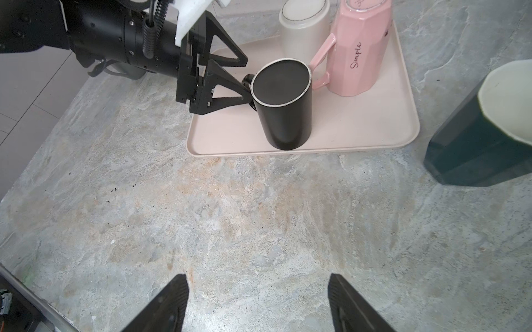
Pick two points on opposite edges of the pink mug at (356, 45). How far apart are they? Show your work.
True span ≈ 8.6 cm
Edge pixels: (327, 37), (384, 53)
Span in pixels = sqrt((384 - 327)^2 + (53 - 37)^2) = 59 px
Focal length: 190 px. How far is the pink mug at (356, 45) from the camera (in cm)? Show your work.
Depth = focal length * true span / span in pixels = 190 * 8.6 / 59 = 27.7 cm
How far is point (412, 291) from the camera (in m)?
0.22
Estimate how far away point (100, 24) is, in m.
0.19
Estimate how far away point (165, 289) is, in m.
0.08
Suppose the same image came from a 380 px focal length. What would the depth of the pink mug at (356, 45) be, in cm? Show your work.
Depth = focal length * true span / span in pixels = 380 * 8.6 / 59 = 55.4 cm
